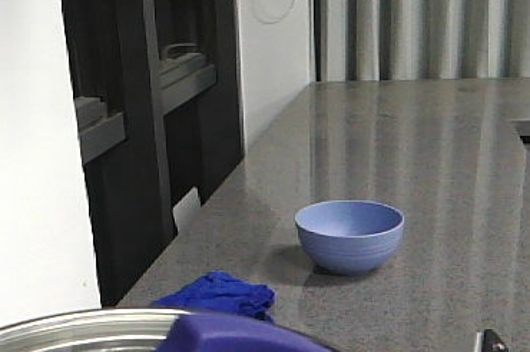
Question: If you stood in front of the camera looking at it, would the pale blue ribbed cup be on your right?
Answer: no

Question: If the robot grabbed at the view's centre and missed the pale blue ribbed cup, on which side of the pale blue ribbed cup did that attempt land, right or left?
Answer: left

